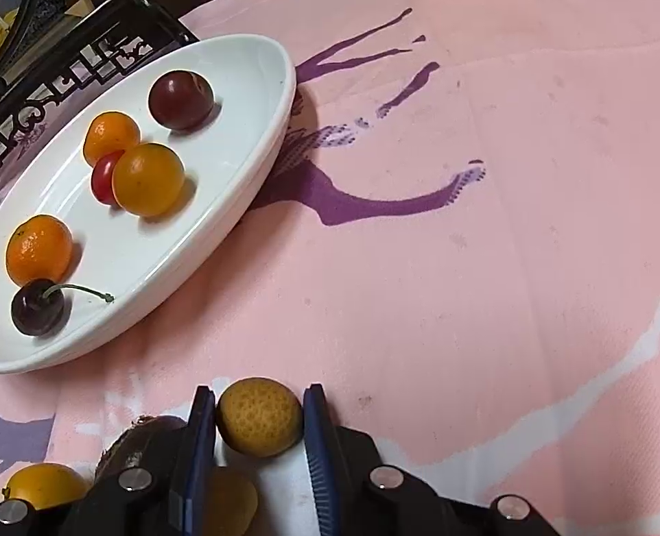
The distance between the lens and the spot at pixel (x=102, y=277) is 0.193 m.
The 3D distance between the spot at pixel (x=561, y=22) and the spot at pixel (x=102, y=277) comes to 0.292 m.
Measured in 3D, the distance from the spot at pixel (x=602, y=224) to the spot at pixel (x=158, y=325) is 0.175 m.
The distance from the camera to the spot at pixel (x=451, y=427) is 0.107 m.
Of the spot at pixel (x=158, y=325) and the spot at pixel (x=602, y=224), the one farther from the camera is the spot at pixel (x=158, y=325).
